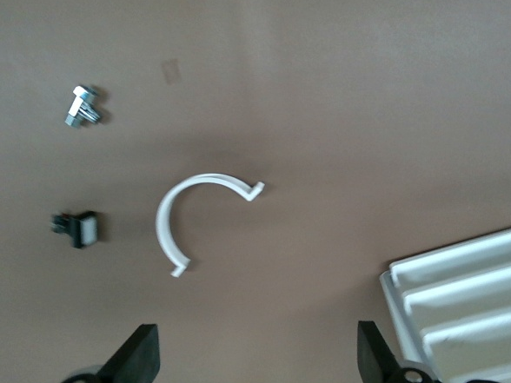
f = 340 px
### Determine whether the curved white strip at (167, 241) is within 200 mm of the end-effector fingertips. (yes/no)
no

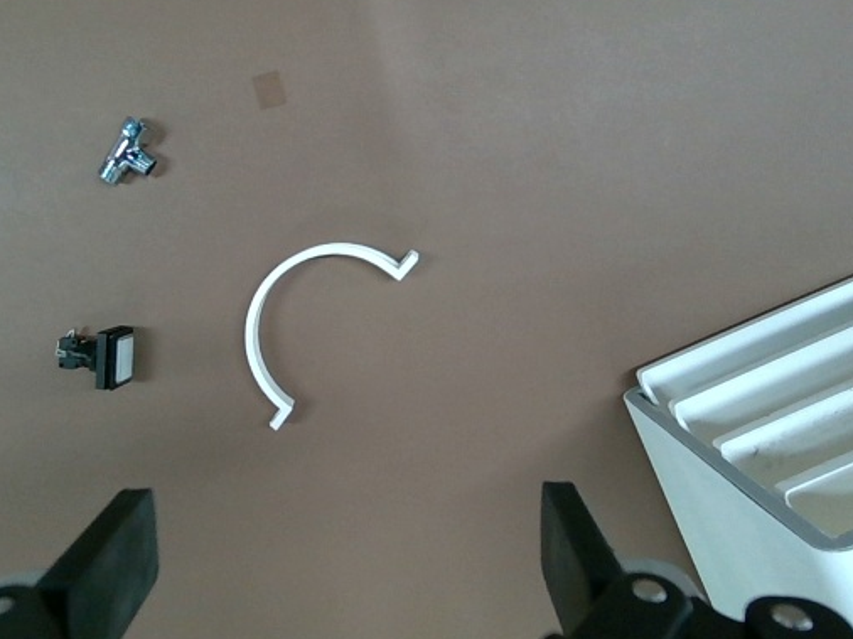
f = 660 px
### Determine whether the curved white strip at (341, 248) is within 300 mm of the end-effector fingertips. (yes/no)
no

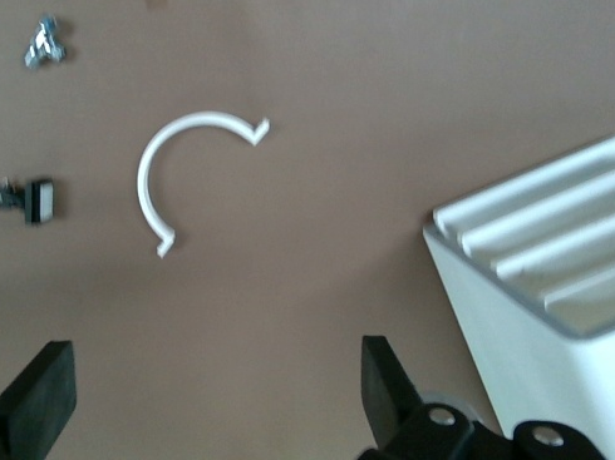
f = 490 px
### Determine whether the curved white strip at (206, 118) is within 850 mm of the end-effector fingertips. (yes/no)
yes

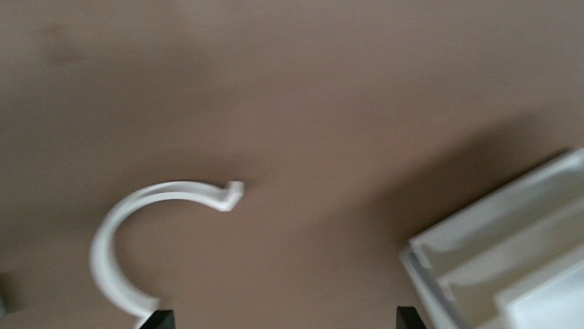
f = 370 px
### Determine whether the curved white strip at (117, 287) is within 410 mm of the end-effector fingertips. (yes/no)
yes

